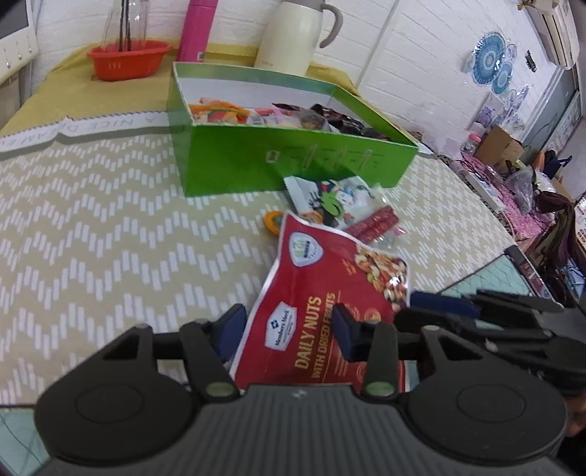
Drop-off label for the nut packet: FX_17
> i need the depth for the point at (x=298, y=131)
I'd estimate 8.5 inches.
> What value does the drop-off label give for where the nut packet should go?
The drop-off label gives FX_17 for the nut packet.
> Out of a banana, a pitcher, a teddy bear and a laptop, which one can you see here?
Pitcher
> Taking 20 inches as the threshold, is the red nut pouch @ (x=322, y=314) beyond it from the camera?
No.
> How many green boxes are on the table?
There is one green box on the table.
> Which is nearer in depth, the point at (x=364, y=350) or the point at (x=109, y=117)?
The point at (x=364, y=350), it seems.
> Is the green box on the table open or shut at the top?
The green box is open at the top.
> Estimate depth: the green box @ (x=293, y=161).
It's about 9.6 inches away.
